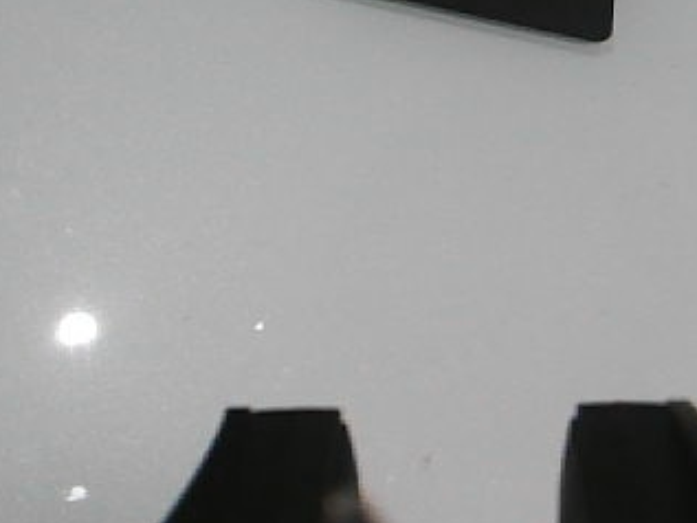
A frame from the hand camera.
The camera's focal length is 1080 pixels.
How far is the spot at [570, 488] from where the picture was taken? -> 11.1 cm.
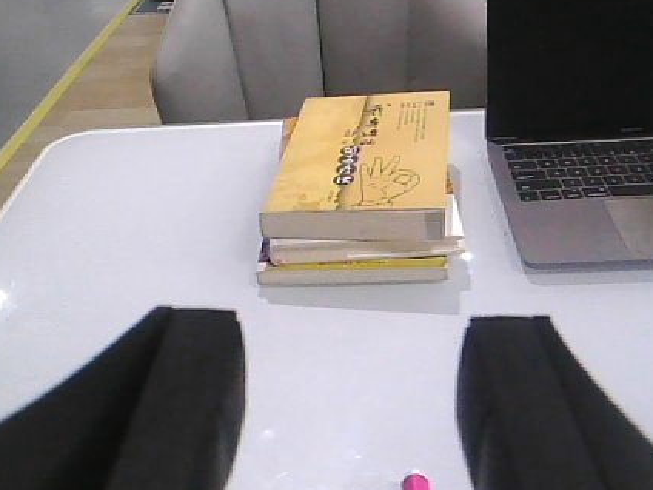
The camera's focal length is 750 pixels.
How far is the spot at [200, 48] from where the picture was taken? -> 101.6 cm.
